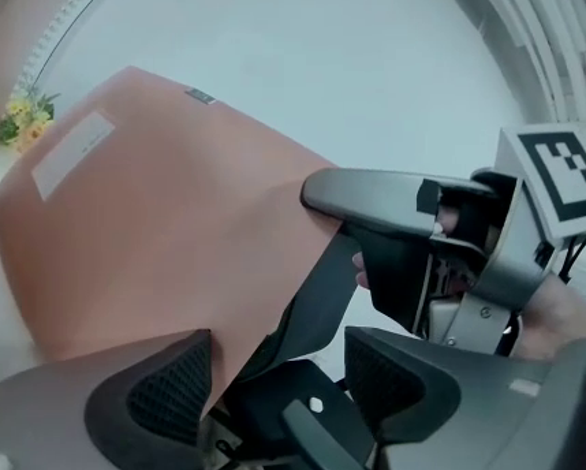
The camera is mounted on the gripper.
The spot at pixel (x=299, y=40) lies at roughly 0.56 m from the camera.
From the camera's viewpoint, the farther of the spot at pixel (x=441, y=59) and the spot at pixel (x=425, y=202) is the spot at pixel (x=441, y=59).
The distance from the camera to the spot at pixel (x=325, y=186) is 0.12 m.
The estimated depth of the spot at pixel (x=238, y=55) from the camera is 0.53 m.
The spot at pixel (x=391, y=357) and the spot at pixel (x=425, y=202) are 0.07 m apart.
